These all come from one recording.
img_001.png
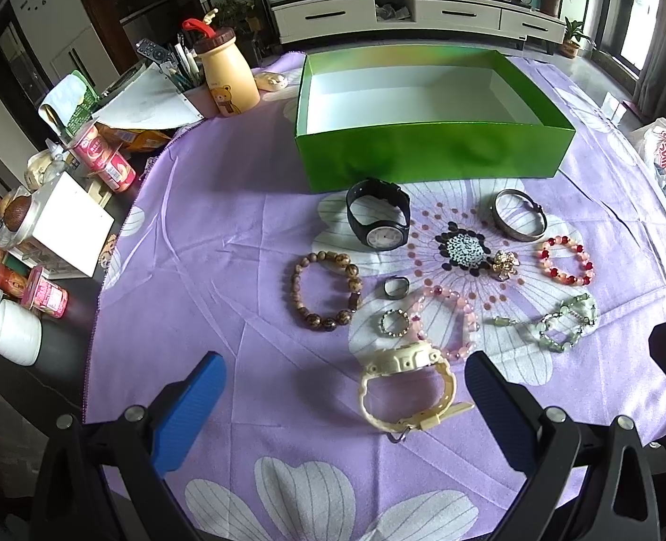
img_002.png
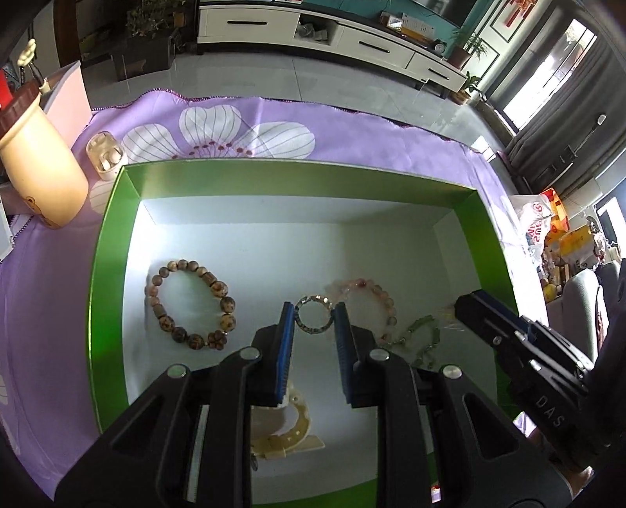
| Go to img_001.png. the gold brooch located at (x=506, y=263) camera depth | 20.9 cm |
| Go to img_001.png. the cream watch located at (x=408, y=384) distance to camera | 19.2 cm |
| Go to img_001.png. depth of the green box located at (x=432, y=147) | 22.8 cm |
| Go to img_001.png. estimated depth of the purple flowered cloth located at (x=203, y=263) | 26.9 cm |
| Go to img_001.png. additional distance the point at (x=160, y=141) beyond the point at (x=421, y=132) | 17.0 cm |
